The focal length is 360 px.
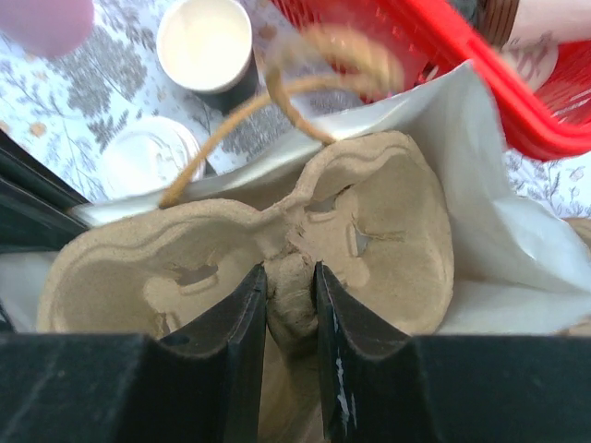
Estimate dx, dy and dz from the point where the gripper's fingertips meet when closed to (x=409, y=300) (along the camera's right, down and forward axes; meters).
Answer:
(0.057, 0.018, 0.029)

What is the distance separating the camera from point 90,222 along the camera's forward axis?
159 mm

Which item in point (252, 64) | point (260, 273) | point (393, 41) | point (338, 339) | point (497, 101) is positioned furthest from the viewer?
point (252, 64)

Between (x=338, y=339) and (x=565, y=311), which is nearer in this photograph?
(x=338, y=339)

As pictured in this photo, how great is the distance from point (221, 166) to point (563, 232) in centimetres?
33.7

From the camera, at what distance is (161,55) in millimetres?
318

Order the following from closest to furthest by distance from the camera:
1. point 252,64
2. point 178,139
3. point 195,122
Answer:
point 178,139
point 252,64
point 195,122

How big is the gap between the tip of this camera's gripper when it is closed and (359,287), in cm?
5.3

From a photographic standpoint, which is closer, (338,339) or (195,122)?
(338,339)

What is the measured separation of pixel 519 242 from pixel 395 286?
0.199 ft

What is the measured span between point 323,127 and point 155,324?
118mm

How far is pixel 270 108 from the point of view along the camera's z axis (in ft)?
1.373

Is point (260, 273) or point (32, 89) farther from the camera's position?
point (32, 89)

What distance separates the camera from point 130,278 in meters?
0.151

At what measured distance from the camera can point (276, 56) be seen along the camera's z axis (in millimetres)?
422

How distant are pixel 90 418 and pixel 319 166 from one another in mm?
121

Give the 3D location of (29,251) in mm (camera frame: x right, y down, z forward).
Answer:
(-112, 11, 151)

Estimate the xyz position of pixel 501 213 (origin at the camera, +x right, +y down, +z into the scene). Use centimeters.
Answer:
(9.4, -0.5, 16.4)

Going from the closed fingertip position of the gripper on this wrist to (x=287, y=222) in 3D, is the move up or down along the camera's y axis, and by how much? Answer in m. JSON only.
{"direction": "up", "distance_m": 0.020}

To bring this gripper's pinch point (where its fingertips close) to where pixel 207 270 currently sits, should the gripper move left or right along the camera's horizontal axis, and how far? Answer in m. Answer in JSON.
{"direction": "left", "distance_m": 0.038}

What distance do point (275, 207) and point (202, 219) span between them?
0.027m

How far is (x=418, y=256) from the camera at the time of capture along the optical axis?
183 mm

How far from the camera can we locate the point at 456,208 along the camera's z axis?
18.0 centimetres

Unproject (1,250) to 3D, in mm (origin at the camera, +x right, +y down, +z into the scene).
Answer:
(-120, 10, 146)

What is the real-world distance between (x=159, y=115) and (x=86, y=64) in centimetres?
11.8

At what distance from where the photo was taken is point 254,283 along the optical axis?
0.118 metres

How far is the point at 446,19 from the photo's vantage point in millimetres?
165
